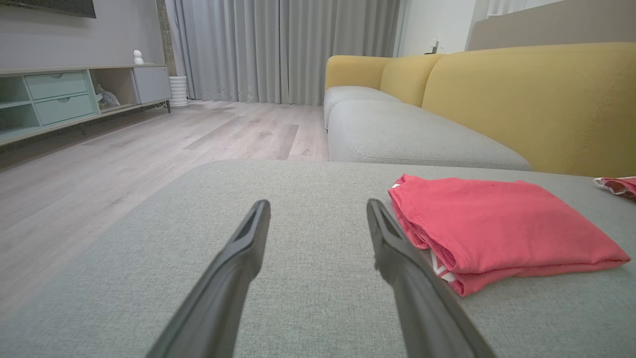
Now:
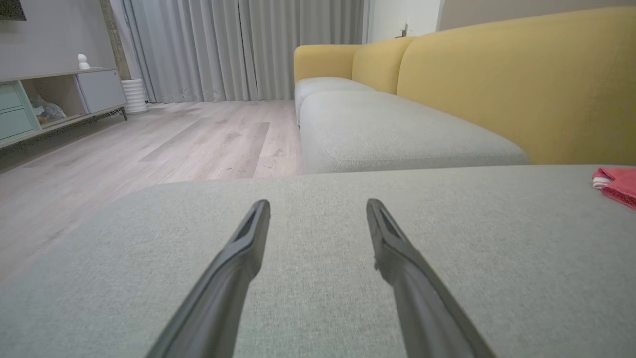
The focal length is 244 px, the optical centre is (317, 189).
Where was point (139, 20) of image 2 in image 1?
[188, 23]
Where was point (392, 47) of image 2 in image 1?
[421, 63]
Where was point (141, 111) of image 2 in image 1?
[182, 106]
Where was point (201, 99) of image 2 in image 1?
[236, 99]
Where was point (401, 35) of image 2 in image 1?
[431, 51]
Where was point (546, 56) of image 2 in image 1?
[555, 81]
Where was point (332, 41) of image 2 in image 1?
[364, 52]
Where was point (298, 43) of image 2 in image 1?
[331, 52]
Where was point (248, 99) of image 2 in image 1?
[279, 102]
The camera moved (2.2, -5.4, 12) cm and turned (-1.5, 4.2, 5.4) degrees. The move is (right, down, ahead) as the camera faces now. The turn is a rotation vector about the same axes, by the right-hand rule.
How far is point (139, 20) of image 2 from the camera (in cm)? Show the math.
In image 1: (188, 23)
Lens distortion: too large to triangulate
Estimated depth ≈ 286.9 cm
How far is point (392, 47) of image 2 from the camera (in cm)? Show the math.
In image 1: (421, 63)
Lens distortion: small
With the camera's turn undone = (421, 63) rotated by (1.5, -4.2, -5.4) degrees = (389, 50)
Parallax in x = 389 − 392 = -3 px, too small to triangulate
Estimated depth ≈ 154.9 cm
